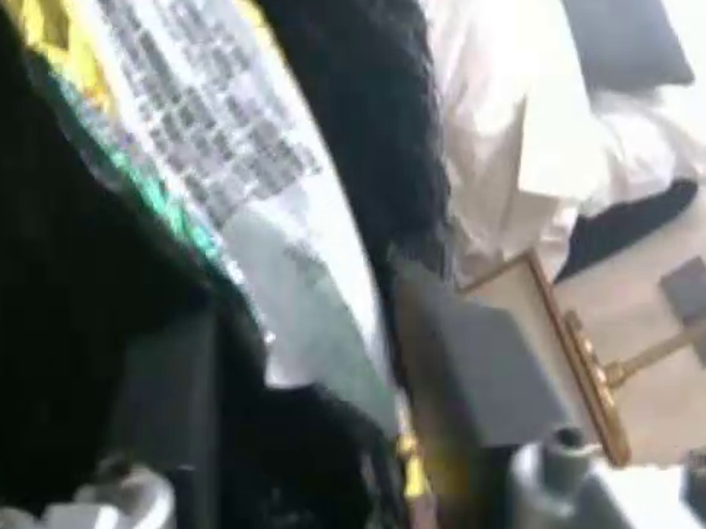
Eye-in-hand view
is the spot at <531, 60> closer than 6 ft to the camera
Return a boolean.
True

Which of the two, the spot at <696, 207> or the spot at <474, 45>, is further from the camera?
spot at <696, 207>

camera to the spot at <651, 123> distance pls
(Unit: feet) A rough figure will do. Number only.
5

